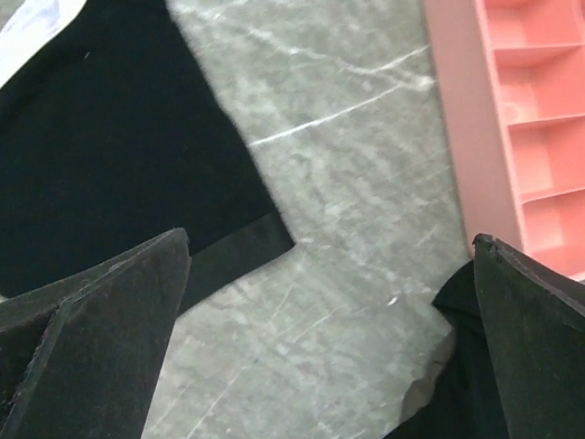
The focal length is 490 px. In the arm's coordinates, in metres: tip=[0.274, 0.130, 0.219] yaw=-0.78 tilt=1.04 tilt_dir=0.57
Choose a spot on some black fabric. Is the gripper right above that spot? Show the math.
Black fabric: pixel (98, 160)
Where the gripper would land: (236, 242)
Error right in the image ≈ -0.091 m
Error up in the image ≈ 0.052 m
Image right, in the arm's axes = (cos(yaw), sin(yaw)) = (cos(-0.78), sin(-0.78)) = (0.711, -0.703)
Image up, in the arm's axes = (-sin(yaw), cos(yaw)) = (0.703, 0.711)
Move = error right * image right + error up * image up = -0.091 * (0.711, -0.703) + 0.052 * (0.703, 0.711) = (-0.028, 0.101) m
Goal = tip + move = (0.274, 0.130) + (-0.028, 0.101) = (0.246, 0.231) m
Length of the move = sqrt((-0.028)^2 + 0.101^2) = 0.105 m
Lined up (within 0.02 m)? 0.105 >= 0.02, so no
